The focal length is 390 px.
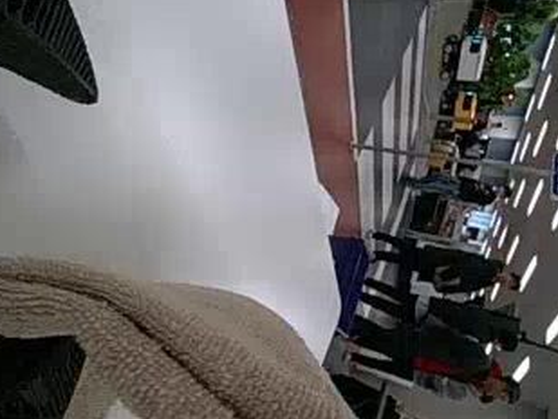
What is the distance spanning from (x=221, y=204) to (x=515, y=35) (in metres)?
8.410

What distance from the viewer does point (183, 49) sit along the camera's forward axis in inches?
10.38

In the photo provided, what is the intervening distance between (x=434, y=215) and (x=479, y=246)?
3.078 feet

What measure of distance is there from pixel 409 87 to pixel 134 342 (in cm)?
543.4

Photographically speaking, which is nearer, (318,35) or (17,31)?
(17,31)

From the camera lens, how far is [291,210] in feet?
1.620

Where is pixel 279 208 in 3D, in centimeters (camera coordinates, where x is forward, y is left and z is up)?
(46.0, 0.1, 0.1)

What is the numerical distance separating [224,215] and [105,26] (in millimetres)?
191

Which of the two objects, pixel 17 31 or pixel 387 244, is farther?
pixel 387 244

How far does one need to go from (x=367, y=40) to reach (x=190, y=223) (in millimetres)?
3427

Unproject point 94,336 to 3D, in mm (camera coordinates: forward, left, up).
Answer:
(148, 72, -50)

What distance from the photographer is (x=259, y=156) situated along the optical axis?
1.286ft

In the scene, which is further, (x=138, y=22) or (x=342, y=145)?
(x=342, y=145)

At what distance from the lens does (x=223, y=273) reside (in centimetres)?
37.6

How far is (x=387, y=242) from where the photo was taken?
555.6 cm

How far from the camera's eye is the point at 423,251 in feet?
17.559

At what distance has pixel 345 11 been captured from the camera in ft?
9.312

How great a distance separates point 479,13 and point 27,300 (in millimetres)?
8393

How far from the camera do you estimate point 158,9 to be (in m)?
0.237

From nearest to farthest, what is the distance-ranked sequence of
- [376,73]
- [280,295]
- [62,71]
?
[62,71], [280,295], [376,73]

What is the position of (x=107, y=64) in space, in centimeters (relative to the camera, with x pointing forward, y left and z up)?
(21.3, 9.7, 8.2)

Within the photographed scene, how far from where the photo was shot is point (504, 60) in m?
7.159

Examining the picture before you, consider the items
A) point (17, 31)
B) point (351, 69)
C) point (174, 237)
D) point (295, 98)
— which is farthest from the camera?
point (351, 69)
